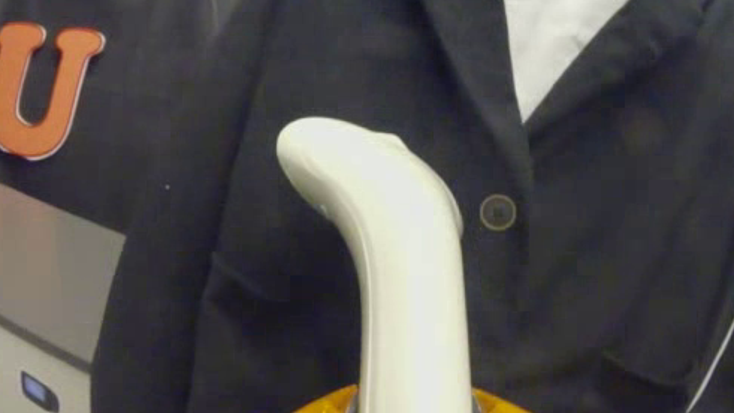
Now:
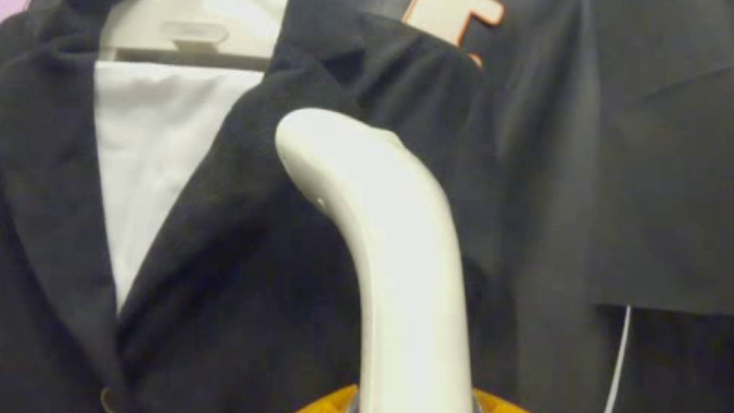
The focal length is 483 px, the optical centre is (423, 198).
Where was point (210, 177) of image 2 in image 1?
[621, 35]
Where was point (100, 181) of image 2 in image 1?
[506, 19]
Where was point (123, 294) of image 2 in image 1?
[527, 112]
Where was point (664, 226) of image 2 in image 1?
out of view
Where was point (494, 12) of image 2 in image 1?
out of view
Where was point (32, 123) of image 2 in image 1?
out of view
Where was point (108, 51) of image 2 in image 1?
out of view
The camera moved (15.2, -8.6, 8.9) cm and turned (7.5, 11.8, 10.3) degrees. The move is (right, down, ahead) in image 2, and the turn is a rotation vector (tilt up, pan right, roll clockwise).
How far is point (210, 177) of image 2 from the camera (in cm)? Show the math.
Match in image 1: (621, 35)
Lens distortion: too large to triangulate
Depth by eye ≈ 21.9 cm
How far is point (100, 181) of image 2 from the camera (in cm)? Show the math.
Match in image 1: (506, 19)
Lens distortion: too large to triangulate
Depth by eye ≈ 22.4 cm
